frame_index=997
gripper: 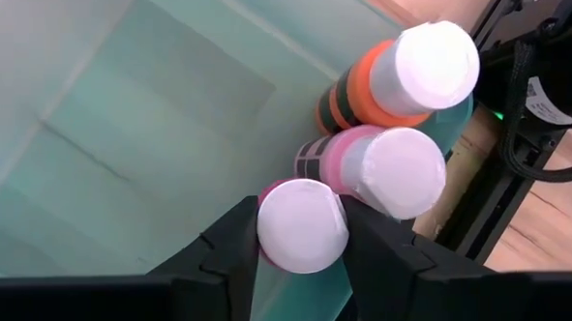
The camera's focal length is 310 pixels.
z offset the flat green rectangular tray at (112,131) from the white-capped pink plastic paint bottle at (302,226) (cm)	8.7
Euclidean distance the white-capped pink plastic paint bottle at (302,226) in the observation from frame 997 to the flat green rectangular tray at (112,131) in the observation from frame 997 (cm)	14.0
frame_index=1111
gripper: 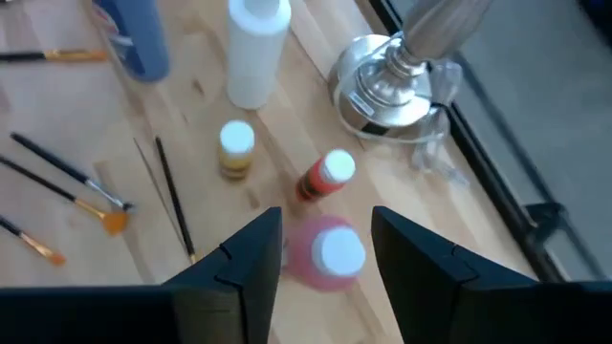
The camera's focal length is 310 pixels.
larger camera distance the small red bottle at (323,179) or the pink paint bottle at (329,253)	small red bottle
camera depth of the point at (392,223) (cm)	8.9
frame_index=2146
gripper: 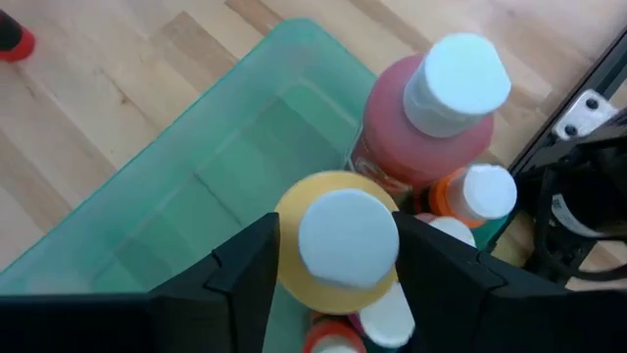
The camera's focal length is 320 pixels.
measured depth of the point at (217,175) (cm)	25.5
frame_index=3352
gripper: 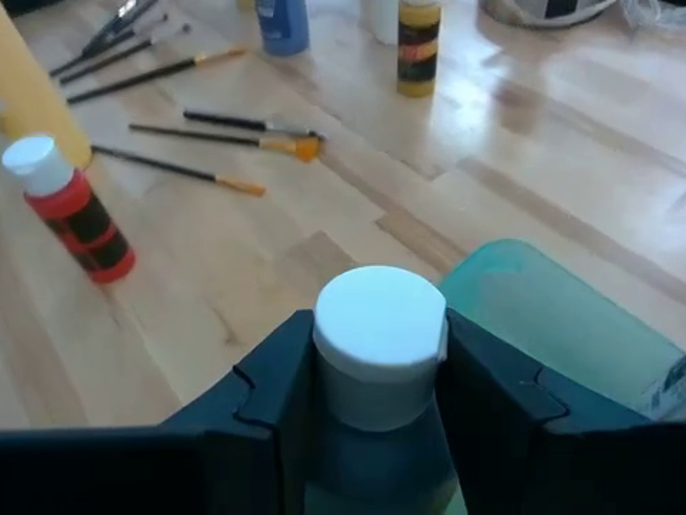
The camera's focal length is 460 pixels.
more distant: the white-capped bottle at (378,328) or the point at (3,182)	point at (3,182)
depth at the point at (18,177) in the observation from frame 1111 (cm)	28.8
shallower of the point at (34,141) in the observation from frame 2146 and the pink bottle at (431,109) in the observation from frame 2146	pink bottle at (431,109) in the observation from frame 2146
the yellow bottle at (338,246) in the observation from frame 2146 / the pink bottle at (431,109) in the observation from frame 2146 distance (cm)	5.2
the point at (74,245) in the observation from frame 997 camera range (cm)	17.4
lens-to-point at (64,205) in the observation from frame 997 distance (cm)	17.4
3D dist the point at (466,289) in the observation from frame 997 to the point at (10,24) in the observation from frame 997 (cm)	23.8
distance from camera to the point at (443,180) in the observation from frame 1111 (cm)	39.7
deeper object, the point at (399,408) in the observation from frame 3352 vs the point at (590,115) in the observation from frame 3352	point at (590,115) in the observation from frame 3352
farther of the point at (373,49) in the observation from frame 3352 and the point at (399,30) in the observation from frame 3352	point at (373,49) in the observation from frame 3352
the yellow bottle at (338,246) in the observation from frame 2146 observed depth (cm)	8.5
